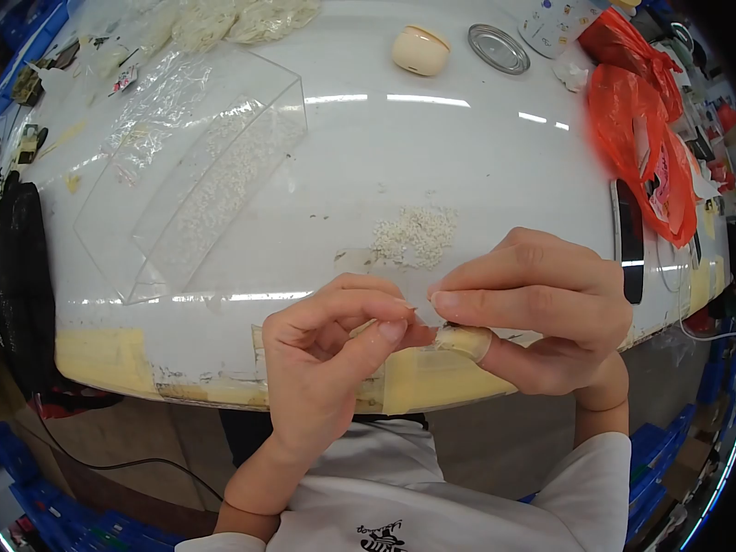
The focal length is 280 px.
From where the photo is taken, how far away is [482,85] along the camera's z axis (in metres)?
0.22

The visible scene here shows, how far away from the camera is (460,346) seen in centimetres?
11.2

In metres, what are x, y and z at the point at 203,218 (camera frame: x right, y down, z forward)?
(-0.129, -0.046, 0.192)

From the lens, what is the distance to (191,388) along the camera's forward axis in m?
0.19

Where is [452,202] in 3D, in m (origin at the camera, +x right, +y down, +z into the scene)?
(0.069, -0.058, 0.215)

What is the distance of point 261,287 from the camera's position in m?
0.20

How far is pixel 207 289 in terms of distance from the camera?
0.643 ft

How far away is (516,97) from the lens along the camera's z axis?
225mm

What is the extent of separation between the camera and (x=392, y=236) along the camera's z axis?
20.9cm

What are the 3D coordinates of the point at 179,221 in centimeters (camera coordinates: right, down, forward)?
(-15.2, -4.5, 18.9)

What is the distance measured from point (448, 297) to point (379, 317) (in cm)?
3.2

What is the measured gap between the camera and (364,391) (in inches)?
8.13

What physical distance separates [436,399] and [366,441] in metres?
0.17

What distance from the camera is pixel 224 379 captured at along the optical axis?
0.20 meters

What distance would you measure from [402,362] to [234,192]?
0.600 feet

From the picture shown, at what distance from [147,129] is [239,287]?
0.627ft
